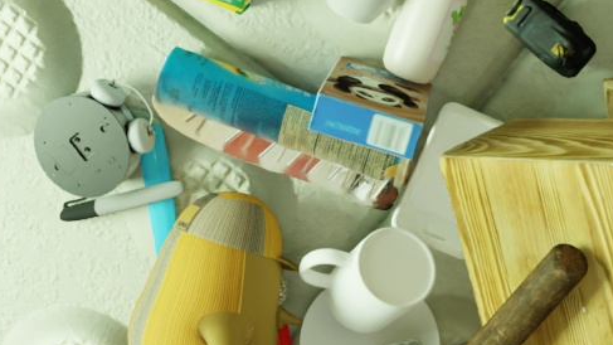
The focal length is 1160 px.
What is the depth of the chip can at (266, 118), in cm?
101.9
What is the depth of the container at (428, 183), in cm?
103.1
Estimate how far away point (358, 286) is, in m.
1.000
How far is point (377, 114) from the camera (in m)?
0.946
